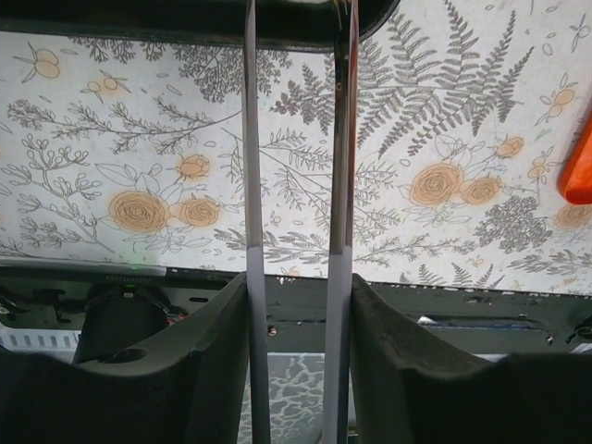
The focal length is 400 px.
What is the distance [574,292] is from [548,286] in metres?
0.043

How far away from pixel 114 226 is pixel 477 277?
328 millimetres

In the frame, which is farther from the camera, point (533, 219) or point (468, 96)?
point (533, 219)

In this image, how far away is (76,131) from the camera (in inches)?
9.24

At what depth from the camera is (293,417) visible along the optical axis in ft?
1.809

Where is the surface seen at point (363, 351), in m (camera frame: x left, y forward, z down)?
(-0.017, 0.101, 0.033)

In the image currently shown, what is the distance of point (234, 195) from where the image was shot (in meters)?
0.281

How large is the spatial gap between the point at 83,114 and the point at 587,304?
0.531 m

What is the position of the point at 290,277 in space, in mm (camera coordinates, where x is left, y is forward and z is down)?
(4, 349, 49)

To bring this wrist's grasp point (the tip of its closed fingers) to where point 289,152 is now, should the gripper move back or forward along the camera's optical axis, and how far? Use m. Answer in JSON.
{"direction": "forward", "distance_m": 0.112}

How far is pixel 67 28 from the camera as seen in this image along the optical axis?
0.176m

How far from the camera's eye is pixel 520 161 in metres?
0.289

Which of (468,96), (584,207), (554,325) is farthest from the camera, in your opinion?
(554,325)

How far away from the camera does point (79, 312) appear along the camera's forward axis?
0.328m

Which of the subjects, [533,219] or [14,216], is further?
[533,219]

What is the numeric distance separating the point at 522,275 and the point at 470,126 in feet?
0.676

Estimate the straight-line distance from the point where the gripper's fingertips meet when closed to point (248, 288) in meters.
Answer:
0.030

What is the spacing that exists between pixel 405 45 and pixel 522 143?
0.403ft

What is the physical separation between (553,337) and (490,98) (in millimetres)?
380

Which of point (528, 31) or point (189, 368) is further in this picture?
point (528, 31)

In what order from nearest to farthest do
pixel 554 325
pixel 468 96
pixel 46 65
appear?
pixel 46 65, pixel 468 96, pixel 554 325

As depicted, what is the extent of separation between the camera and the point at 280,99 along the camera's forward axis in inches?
9.28

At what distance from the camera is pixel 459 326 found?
44.2 centimetres

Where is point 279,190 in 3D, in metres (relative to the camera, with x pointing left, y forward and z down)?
(0.011, 0.282, -0.022)

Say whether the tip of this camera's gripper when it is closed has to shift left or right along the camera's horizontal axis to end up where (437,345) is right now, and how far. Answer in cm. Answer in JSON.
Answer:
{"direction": "right", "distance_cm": 2.7}

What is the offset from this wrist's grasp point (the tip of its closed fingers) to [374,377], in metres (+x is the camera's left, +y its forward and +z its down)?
(-0.015, -0.063, 0.014)

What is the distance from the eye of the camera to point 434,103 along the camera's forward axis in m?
0.248
